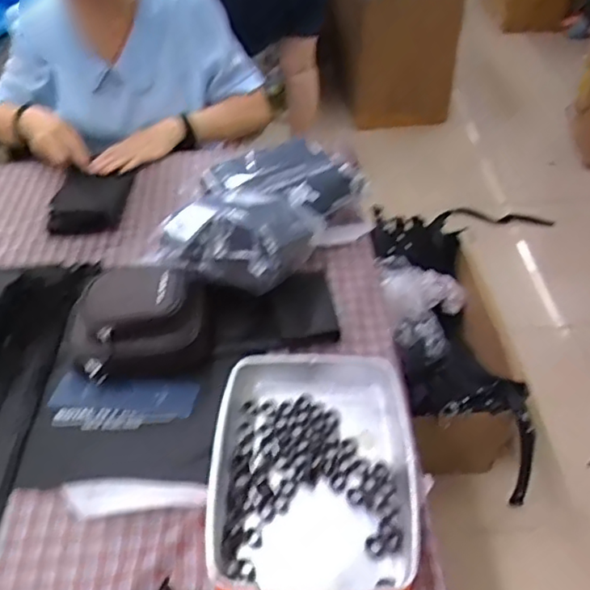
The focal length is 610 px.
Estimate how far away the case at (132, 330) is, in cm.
76.4
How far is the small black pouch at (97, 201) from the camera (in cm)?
103.4
